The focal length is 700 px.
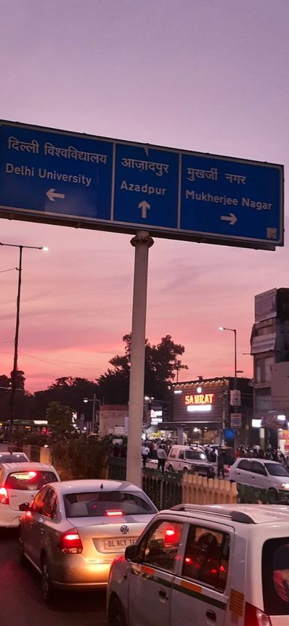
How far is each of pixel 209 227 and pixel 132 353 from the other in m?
2.86

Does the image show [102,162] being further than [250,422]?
No

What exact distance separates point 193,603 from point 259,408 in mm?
56280

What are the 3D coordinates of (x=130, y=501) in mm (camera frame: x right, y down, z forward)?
(-182, 2448, 8989)

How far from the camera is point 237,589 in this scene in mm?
4412

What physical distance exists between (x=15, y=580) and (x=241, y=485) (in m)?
4.19

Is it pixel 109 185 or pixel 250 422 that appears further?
pixel 250 422

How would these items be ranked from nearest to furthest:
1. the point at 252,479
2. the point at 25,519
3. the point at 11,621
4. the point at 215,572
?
the point at 215,572 < the point at 11,621 < the point at 25,519 < the point at 252,479

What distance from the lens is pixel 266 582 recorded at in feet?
14.1

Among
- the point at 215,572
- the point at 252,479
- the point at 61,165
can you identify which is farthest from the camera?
the point at 252,479

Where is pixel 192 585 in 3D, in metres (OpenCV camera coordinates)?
(0.35, 2.01, 5.09)

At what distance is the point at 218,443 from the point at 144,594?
6246 centimetres

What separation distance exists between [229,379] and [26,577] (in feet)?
207

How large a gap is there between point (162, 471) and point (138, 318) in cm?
366

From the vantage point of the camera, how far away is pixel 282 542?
4439 mm

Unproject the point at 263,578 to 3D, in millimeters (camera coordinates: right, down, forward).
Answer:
(743, 1652, 4316)

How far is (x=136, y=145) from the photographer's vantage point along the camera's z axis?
13176mm

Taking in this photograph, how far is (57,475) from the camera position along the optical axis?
13727mm

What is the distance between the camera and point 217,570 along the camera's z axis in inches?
188

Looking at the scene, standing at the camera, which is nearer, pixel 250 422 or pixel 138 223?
pixel 138 223

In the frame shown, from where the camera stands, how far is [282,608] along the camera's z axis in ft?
13.8

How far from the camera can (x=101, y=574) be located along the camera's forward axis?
8120 mm

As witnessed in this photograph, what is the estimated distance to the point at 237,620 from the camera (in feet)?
14.2
